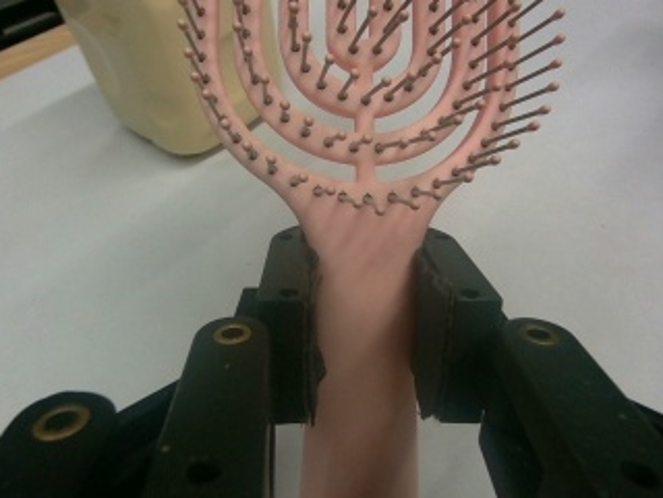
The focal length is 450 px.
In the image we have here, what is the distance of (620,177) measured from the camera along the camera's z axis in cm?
22.0

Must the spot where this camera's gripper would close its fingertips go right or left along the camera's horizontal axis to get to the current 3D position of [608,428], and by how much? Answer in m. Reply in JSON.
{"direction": "right", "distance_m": 0.026}

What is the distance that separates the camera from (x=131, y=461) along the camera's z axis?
6.1 cm

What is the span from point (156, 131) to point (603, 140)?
232 mm

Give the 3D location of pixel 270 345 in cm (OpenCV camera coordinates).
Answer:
(-1.0, 1.5, 7.0)

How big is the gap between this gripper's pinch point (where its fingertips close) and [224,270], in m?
0.098

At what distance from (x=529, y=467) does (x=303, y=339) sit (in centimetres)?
3.8

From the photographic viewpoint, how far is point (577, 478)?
4.9 centimetres

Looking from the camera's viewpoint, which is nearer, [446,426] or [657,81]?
[446,426]

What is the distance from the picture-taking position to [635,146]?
0.232m

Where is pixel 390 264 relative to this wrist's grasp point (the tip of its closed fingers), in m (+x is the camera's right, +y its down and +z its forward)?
(0.006, -0.003, -0.020)

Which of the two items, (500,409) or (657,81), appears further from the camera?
(657,81)

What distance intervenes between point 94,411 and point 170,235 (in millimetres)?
159

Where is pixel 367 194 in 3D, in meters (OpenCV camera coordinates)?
(0.007, -0.011, 0.088)

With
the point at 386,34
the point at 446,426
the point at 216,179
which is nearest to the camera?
the point at 386,34

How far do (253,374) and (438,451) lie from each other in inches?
4.20

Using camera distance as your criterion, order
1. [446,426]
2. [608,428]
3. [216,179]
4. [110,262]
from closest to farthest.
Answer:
1. [608,428]
2. [446,426]
3. [110,262]
4. [216,179]

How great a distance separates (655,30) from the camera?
0.301 meters

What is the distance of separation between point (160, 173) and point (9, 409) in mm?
129

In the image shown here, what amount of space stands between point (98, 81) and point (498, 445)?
0.251m

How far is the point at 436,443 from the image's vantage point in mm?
148

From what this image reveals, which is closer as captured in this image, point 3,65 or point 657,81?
point 657,81

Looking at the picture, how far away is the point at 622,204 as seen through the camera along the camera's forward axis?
20.9 centimetres

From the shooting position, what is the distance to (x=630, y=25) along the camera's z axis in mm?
306

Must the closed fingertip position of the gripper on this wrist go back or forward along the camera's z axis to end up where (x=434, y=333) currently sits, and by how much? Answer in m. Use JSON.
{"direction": "back", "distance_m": 0.030}

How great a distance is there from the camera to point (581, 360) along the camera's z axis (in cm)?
6.6

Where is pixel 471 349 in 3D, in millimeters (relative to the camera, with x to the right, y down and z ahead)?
(24, 17, 77)
